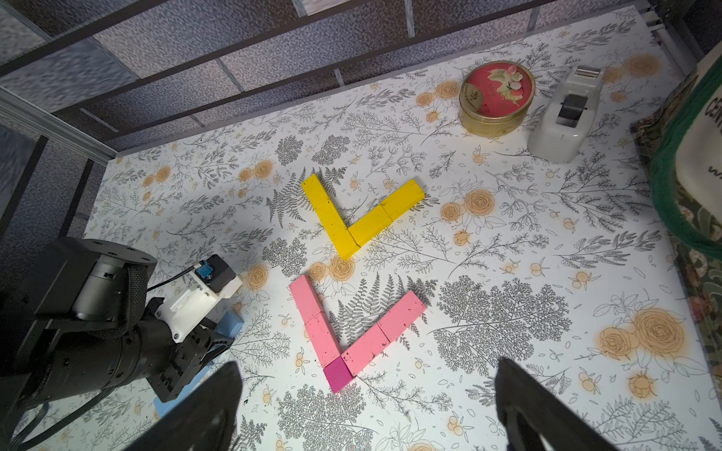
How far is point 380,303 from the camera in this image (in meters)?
0.357

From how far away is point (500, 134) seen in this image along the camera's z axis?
15.16 inches

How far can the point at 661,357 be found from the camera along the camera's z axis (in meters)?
0.257

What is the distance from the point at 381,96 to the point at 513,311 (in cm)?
39.4

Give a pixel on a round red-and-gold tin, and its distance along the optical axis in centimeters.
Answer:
[496,95], 37.1 centimeters

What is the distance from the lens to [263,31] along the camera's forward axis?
0.463m

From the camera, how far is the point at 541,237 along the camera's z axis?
328 mm

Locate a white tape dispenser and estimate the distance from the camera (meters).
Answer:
(563, 116), 0.329 meters

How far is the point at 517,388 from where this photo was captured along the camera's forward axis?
7.6 cm

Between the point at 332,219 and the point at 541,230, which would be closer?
the point at 541,230

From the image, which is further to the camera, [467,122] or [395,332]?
[467,122]

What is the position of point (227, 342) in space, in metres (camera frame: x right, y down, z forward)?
(-0.196, 0.161, 0.380)

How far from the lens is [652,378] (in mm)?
254

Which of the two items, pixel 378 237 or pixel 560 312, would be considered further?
pixel 378 237

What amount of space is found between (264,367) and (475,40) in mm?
624

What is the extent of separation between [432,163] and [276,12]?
13.90 inches

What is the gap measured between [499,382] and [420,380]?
0.853ft

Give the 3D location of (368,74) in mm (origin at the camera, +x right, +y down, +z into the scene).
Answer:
(17, -292, 537)

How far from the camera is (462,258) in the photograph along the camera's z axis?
0.346m
